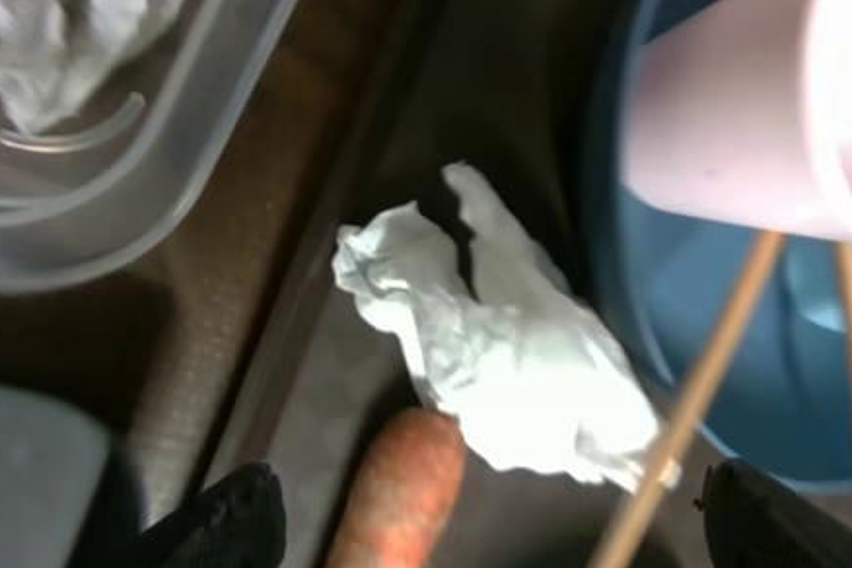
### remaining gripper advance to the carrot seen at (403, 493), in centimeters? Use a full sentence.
In the gripper's forward direction, the gap from the tips to the carrot seen at (403, 493) measures 4.9cm.

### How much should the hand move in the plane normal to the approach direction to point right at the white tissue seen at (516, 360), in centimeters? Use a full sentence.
The sideways and vertical offset from the gripper's axis to the white tissue seen at (516, 360) is 0.8cm to the right and 2.2cm down.

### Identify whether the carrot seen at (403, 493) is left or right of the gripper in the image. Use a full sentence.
The carrot seen at (403, 493) is positioned to the gripper's left.

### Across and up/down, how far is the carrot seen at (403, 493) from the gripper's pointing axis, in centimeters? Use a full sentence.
The in-plane displacement from the gripper axis to the carrot seen at (403, 493) amounts to 2.1cm to the left and 4.9cm down.

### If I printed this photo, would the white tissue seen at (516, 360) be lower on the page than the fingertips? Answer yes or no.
No.

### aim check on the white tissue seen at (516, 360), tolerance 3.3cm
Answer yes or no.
Yes

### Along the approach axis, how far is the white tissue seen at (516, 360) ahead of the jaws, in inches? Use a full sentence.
The white tissue seen at (516, 360) lies ahead of the gripper tips, along the gripper axis, by 2.7in.

